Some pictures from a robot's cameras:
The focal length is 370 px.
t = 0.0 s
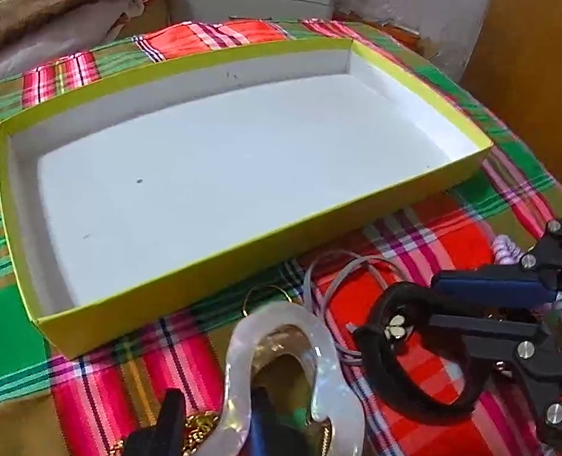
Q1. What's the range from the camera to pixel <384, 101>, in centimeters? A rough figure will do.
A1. 29 centimeters

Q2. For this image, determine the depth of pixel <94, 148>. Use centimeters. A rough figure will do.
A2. 20 centimeters

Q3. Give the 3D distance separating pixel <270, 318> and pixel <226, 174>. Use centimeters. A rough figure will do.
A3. 10 centimeters

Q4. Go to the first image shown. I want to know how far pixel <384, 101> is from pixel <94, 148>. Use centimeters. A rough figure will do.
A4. 22 centimeters

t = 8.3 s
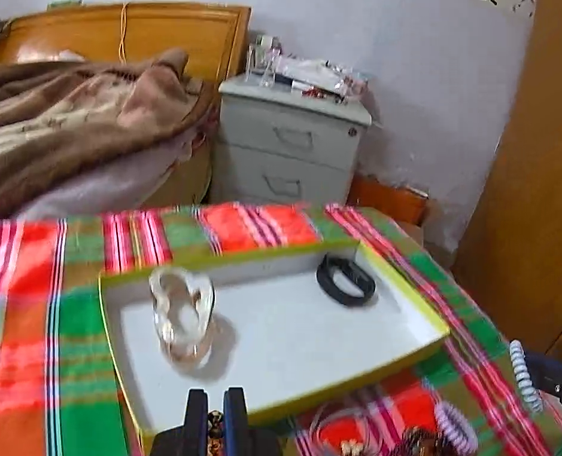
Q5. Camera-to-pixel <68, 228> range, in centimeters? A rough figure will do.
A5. 36 centimeters

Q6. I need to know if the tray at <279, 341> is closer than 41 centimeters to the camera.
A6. yes

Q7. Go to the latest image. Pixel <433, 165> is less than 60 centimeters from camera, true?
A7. no

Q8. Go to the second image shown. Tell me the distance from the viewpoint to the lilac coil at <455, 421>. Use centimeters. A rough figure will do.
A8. 24 centimeters

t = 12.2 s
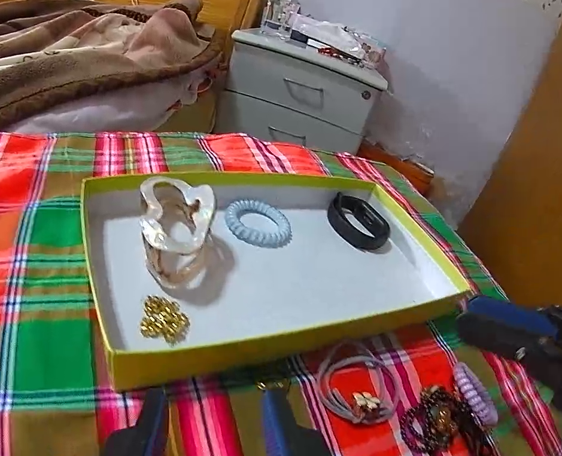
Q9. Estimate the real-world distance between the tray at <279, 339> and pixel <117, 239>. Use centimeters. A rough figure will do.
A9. 13 centimeters

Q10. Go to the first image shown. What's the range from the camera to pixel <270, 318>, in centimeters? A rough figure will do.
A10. 12 centimeters

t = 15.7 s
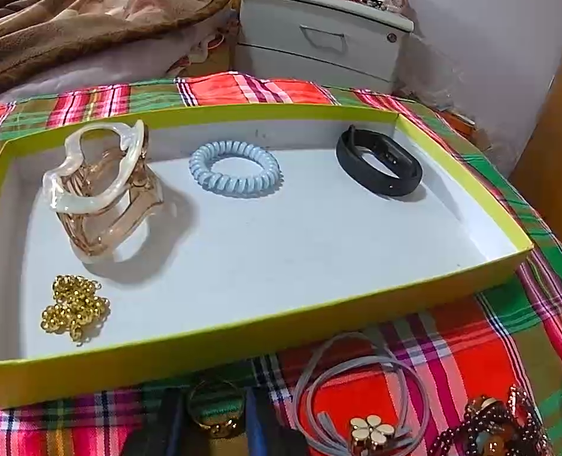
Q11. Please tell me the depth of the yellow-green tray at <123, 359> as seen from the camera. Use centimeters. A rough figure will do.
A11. 10 centimeters

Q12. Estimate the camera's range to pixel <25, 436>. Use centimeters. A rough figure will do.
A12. 9 centimeters

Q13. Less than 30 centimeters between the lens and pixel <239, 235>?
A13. yes

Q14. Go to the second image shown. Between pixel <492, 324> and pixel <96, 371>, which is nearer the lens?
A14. pixel <96, 371>

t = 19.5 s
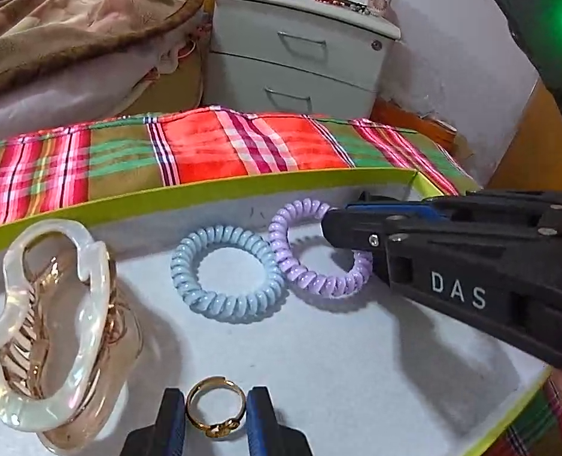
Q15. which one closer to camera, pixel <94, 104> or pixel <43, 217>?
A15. pixel <43, 217>

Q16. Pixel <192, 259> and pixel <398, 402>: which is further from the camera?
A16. pixel <192, 259>

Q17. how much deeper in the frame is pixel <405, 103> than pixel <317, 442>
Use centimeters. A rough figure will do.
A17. 94 centimeters

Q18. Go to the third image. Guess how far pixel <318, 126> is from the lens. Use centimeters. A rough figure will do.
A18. 96 centimeters

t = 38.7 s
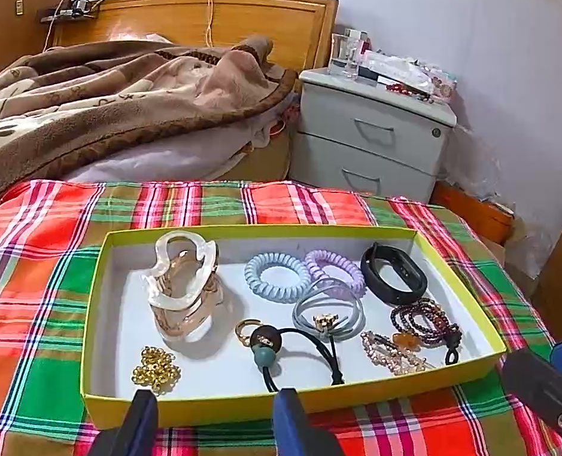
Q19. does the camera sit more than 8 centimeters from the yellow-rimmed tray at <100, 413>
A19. yes

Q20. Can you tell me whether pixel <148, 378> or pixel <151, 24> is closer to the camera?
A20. pixel <148, 378>

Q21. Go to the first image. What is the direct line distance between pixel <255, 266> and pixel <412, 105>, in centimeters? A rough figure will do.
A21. 20 centimeters

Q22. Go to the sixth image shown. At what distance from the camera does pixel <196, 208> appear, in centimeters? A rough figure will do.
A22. 36 centimeters

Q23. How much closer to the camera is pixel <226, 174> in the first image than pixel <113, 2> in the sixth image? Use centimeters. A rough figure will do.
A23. 121 centimeters

